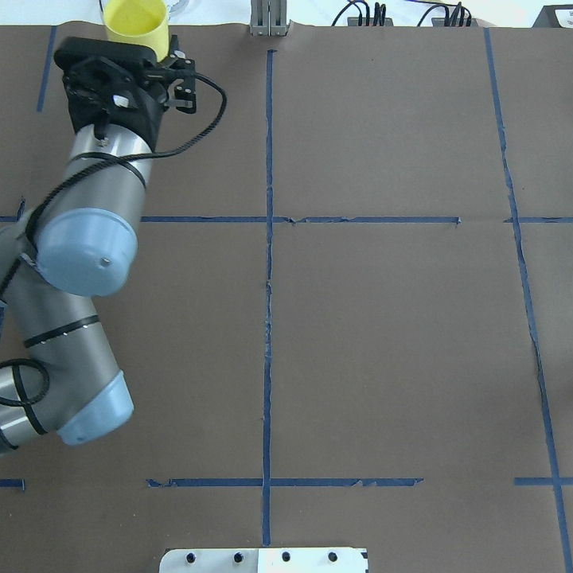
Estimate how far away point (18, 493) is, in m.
0.745
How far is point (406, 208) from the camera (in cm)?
90.4
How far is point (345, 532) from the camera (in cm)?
73.5
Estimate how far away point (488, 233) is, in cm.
89.3
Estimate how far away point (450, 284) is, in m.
0.860
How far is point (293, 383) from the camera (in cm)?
80.1
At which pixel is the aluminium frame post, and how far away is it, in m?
(268, 17), 0.993 m
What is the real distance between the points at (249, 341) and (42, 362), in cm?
34.8
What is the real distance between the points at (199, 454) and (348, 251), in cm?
37.6
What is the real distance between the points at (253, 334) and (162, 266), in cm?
18.1
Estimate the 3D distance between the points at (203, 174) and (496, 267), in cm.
49.5
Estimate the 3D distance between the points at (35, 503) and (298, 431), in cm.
36.5
